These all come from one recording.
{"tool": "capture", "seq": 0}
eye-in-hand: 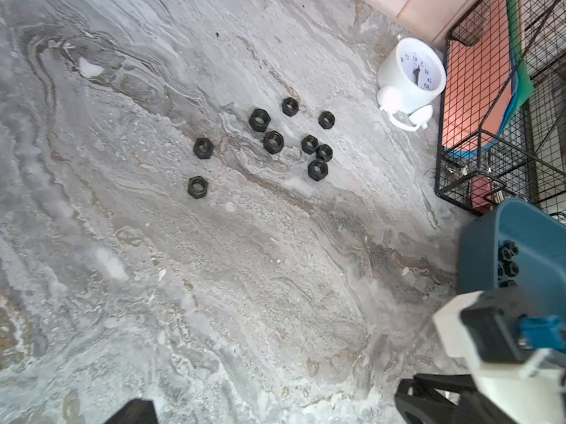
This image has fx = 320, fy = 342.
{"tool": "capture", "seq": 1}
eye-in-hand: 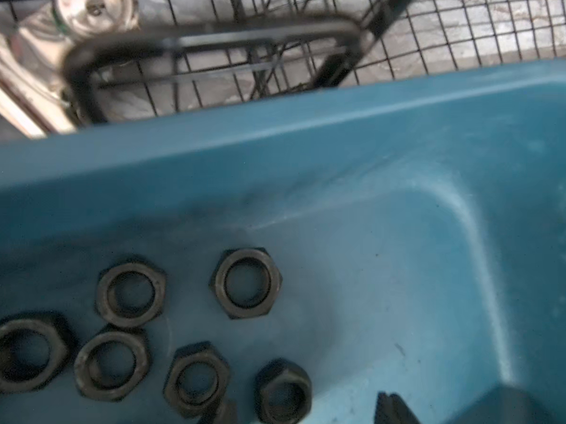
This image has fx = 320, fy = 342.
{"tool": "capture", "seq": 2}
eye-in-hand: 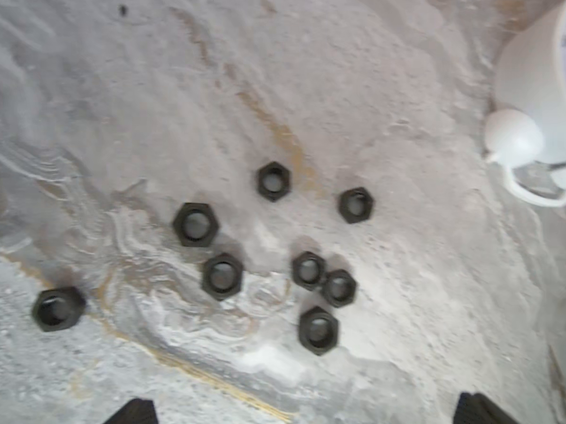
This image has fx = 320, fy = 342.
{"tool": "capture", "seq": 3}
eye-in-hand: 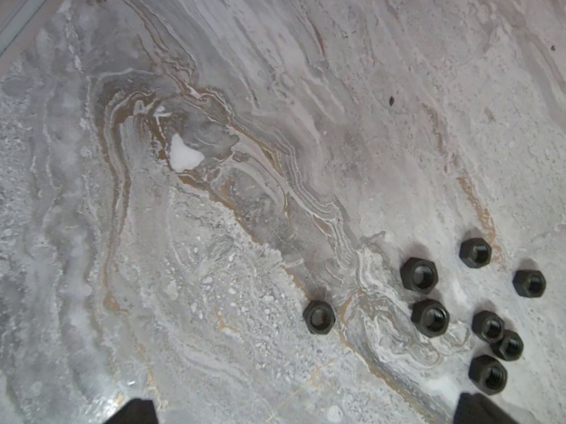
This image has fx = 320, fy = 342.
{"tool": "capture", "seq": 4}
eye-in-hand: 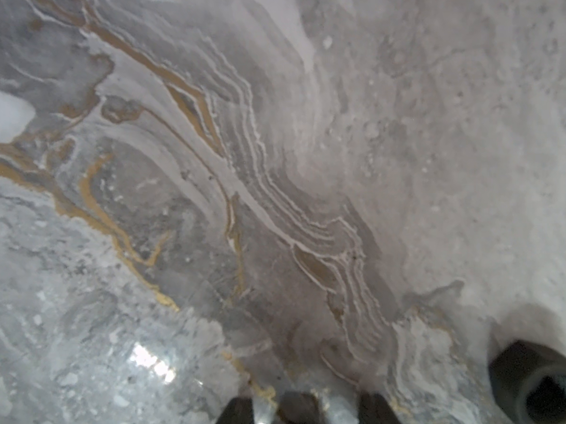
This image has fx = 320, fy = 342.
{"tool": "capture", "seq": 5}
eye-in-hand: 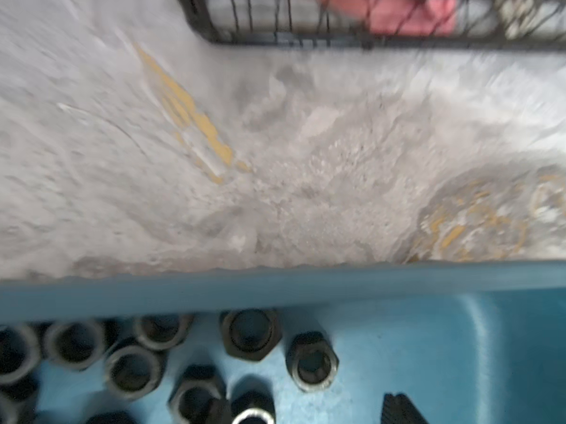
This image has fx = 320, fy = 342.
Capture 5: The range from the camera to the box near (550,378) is 10 centimetres.
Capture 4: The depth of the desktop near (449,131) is 8 centimetres.
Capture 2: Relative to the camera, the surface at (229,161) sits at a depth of 17 centimetres.
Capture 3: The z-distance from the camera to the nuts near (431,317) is 20 centimetres.
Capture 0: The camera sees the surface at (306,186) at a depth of 36 centimetres.
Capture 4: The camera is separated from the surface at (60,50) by 9 centimetres.
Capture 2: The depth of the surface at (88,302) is 16 centimetres.
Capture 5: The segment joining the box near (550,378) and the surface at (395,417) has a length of 7 centimetres.
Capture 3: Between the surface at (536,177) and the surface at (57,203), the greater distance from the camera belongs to the surface at (536,177).
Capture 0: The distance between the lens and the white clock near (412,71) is 43 centimetres.
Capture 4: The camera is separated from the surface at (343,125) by 9 centimetres.
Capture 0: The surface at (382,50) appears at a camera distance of 47 centimetres.
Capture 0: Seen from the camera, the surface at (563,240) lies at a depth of 40 centimetres.
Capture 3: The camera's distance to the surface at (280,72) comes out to 21 centimetres.
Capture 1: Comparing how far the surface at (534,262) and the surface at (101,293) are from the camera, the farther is the surface at (534,262).
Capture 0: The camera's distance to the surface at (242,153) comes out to 34 centimetres.
